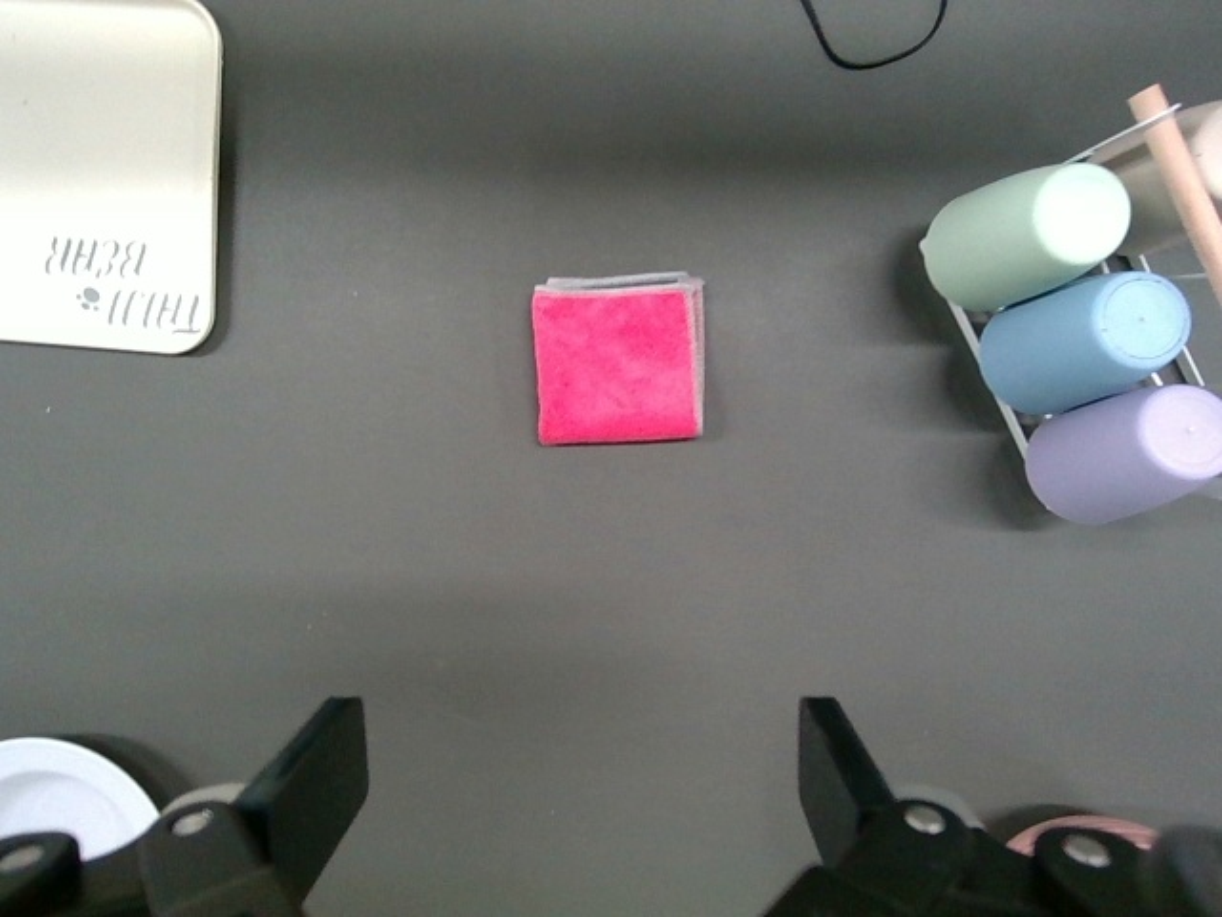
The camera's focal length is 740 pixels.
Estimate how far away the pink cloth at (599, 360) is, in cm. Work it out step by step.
True size ≈ 11.9 cm
Edge pixels: (537, 364), (701, 356)
Size in the image = √((701 − 537)² + (364 − 356)²) = 164 px
Distance from the camera = focal length × true size ÷ size in the image = 740 × 11.9 ÷ 164 = 53.7 cm
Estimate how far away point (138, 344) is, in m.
0.580
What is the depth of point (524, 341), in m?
0.557
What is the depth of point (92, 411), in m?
0.591
